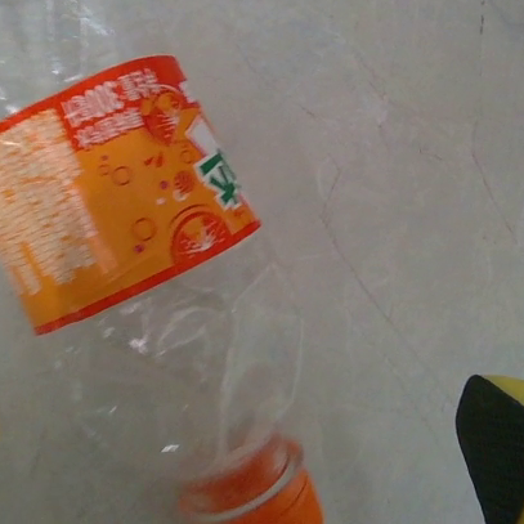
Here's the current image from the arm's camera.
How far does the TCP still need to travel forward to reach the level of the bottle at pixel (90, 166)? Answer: 2.0 cm.
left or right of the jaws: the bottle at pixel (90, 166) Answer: Left.
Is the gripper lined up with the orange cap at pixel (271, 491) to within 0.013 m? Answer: No.
